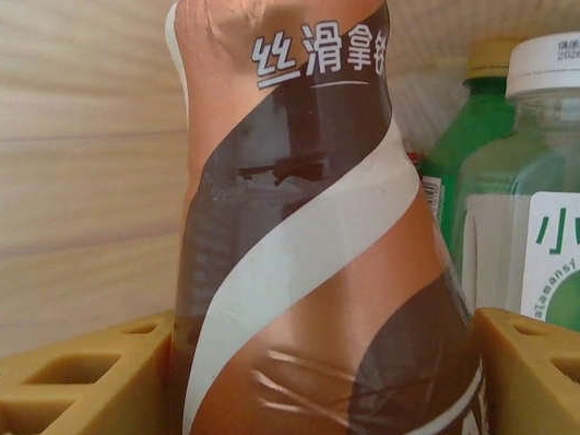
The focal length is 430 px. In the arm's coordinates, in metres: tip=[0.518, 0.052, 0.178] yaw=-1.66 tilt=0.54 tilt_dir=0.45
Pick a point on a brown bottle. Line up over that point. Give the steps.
Brown bottle: at (303, 220)
Going straight down, the gripper lands at: (335, 327)
Error right in the image ≈ 0.005 m (measured in the arm's xy plane; from this camera angle, the point appears left of the landing spot)
Error up in the image ≈ 0.028 m
Image right, in the arm's axes = (cos(yaw), sin(yaw)) = (cos(-1.66), sin(-1.66)) = (-0.089, -0.996)
Image up, in the arm's axes = (-sin(yaw), cos(yaw)) = (0.996, -0.089)
Move = error right · image right + error up · image up = 0.005 · (-0.089, -0.996) + 0.028 · (0.996, -0.089) = (0.027, -0.007) m
Target = tip + move = (0.518, 0.052) + (0.027, -0.007) = (0.545, 0.045) m
Distance to move = √(0.027² + (-0.007)²) = 0.028 m
Lined up before the move (within 0.02 m)? 0.028 ≥ 0.02, so no
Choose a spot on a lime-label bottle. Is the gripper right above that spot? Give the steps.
Lime-label bottle: at (576, 220)
Going straight down, the gripper lands at: (335, 327)
Error right in the image ≈ 0.057 m
Error up in the image ≈ 0.020 m
Image right, in the arm's axes = (cos(yaw), sin(yaw)) = (cos(-1.66), sin(-1.66)) = (-0.089, -0.996)
Image up, in the arm's axes = (-sin(yaw), cos(yaw)) = (0.996, -0.089)
Move = error right · image right + error up · image up = 0.057 · (-0.089, -0.996) + 0.020 · (0.996, -0.089) = (0.015, -0.059) m
Target = tip + move = (0.518, 0.052) + (0.015, -0.059) = (0.533, -0.007) m
Distance to move = √(0.015² + (-0.059)²) = 0.061 m
Lined up (within 0.02 m)? 0.061 ≥ 0.02, so no
